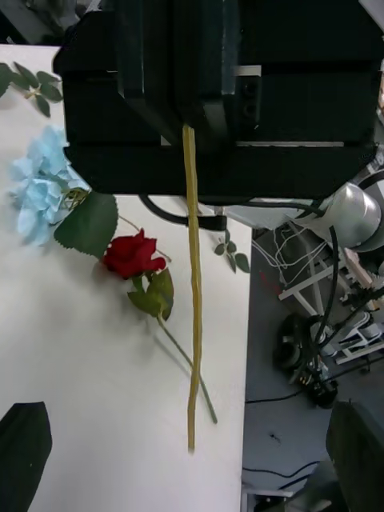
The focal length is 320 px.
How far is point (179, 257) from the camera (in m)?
0.623
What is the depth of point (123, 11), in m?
0.065
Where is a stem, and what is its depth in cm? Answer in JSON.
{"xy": [206, 394], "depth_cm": 46.9}
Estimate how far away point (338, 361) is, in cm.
303.8
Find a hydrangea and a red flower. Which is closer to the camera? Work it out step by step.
Hydrangea: pixel (43, 182), depth ≈ 34.3 cm
Red flower: pixel (124, 257), depth ≈ 43.5 cm
Comparison: 34.3 < 43.5
Closer to the camera: hydrangea
